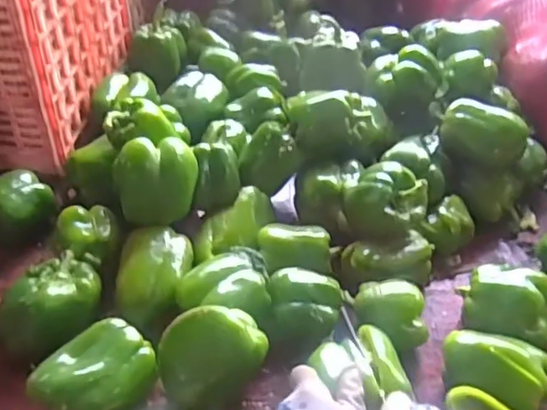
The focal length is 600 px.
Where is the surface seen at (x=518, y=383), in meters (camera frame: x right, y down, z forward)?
(0.235, 0.171, 0.587)

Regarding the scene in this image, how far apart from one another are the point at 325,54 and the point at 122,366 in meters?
0.532

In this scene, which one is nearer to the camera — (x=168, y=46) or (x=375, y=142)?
(x=375, y=142)

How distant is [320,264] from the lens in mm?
701

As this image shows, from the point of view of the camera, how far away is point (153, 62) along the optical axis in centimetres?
110.3

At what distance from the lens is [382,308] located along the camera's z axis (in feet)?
2.101

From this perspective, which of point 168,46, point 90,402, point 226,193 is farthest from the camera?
point 168,46

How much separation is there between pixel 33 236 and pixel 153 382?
0.976ft

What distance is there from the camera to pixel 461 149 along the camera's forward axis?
2.670ft

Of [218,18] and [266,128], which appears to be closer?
[266,128]

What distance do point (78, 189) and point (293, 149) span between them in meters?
0.305

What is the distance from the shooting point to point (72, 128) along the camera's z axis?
0.913 m

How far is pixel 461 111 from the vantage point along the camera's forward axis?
2.690 ft

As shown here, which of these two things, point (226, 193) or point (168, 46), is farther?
point (168, 46)

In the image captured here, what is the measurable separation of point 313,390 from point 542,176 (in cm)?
58.6

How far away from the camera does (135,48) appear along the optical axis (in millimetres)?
1105

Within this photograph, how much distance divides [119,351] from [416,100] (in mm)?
554

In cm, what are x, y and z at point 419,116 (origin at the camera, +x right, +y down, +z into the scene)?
(21.5, -12.9, 88.7)

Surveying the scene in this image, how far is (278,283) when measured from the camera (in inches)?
25.47

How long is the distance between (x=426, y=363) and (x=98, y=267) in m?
0.388

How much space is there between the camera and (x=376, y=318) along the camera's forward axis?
63.8 centimetres

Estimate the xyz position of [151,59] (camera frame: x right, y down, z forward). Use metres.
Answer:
(-0.226, -0.270, 1.100)

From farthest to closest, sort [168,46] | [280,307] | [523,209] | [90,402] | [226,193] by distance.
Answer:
1. [168,46]
2. [523,209]
3. [226,193]
4. [280,307]
5. [90,402]
